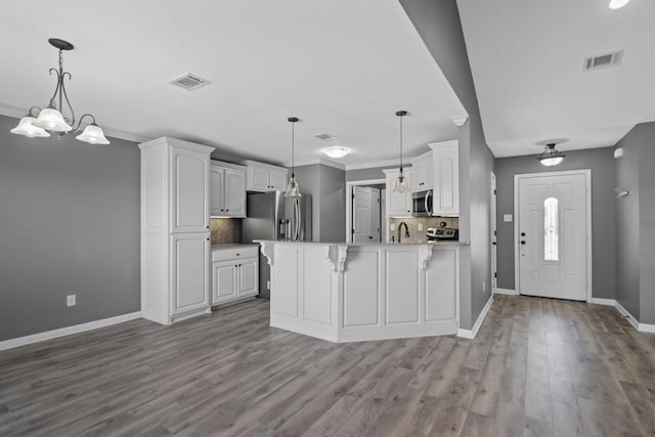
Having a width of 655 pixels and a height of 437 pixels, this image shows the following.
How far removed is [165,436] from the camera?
6.43 feet

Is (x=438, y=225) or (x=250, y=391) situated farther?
(x=438, y=225)

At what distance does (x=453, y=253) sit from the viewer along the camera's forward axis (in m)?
3.79

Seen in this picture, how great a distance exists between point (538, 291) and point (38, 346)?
272 inches

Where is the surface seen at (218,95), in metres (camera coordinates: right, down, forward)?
(-0.99, -1.12, 3.05)

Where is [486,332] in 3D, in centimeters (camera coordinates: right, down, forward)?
(184, 131, 388)

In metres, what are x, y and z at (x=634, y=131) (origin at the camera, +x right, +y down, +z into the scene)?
(3.80, -1.08, 4.17)

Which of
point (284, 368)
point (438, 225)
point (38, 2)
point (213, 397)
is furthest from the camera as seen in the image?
point (438, 225)

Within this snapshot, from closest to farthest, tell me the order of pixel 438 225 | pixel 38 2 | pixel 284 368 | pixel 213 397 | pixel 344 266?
1. pixel 38 2
2. pixel 213 397
3. pixel 284 368
4. pixel 344 266
5. pixel 438 225

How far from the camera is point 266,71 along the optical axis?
257 centimetres

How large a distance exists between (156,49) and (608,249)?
6433mm

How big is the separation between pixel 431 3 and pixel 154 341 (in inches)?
157

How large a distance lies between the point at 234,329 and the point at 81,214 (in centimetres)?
220

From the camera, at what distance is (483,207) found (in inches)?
183

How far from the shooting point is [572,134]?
4.57 metres

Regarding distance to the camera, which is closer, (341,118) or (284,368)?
(284,368)

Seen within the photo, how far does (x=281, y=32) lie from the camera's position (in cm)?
204

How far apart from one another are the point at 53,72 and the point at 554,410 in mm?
4336

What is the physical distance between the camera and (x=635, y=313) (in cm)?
414

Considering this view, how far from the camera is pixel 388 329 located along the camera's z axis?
363 cm

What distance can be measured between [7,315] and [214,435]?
288 cm

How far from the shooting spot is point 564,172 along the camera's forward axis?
5500mm

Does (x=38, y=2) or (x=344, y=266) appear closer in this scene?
(x=38, y=2)
